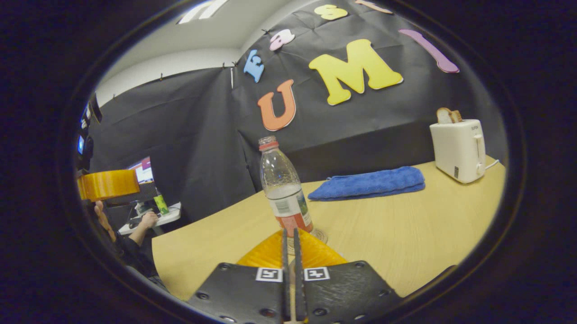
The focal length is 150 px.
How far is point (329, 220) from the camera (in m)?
0.319
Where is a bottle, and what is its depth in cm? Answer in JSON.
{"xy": [279, 177], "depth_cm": 21.7}
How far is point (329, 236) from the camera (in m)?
0.253
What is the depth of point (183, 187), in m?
0.915
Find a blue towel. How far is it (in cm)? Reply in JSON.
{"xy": [385, 182], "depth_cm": 35.1}
